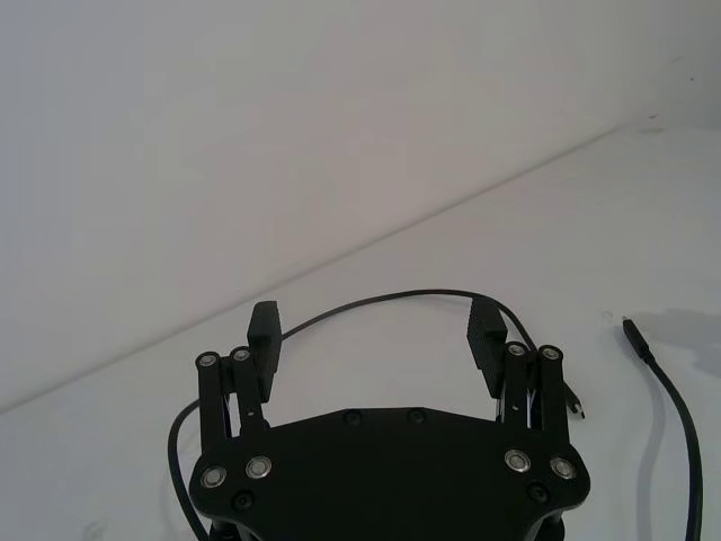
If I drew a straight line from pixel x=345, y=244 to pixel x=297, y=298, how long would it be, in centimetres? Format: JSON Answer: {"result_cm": 9.3}
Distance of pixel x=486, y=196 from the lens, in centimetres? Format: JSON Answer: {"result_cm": 54.1}
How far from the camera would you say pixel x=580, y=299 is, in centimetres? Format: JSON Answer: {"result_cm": 36.2}
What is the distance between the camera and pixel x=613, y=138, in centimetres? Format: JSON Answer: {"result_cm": 60.8}
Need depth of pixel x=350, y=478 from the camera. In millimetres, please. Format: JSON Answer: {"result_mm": 98}
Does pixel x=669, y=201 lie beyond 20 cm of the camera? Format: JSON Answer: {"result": true}
